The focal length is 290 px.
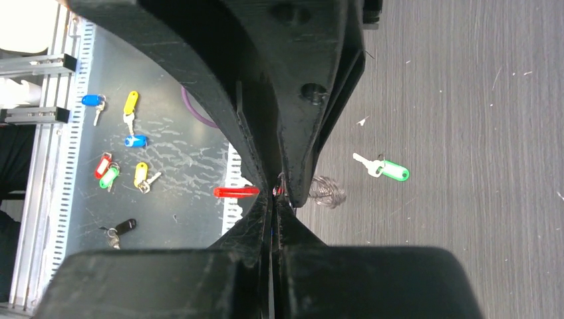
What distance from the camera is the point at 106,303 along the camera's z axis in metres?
0.030

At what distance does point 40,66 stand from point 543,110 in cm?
92.9

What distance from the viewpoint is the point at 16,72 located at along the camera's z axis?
0.635 meters

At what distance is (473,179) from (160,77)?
0.574 m

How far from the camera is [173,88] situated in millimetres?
555

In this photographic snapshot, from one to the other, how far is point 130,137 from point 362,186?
441 mm

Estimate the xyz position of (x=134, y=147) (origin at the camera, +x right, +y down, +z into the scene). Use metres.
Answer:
(-0.283, -0.030, 0.560)

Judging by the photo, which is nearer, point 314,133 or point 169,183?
point 314,133

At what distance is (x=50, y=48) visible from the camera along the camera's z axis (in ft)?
2.110

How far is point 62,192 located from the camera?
590mm

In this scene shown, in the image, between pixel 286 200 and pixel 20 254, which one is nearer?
pixel 286 200

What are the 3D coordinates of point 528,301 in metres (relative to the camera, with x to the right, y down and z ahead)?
(0.343, 0.190, 0.391)

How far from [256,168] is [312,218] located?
14.11 inches

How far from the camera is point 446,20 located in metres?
0.455

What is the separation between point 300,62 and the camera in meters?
0.069

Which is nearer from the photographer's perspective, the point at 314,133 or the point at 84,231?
the point at 314,133

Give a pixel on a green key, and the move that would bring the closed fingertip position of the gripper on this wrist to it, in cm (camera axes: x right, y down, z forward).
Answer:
[383,170], offset (16.7, -0.6, 30.0)

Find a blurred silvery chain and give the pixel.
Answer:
(326, 193)

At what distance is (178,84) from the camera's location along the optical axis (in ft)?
1.813
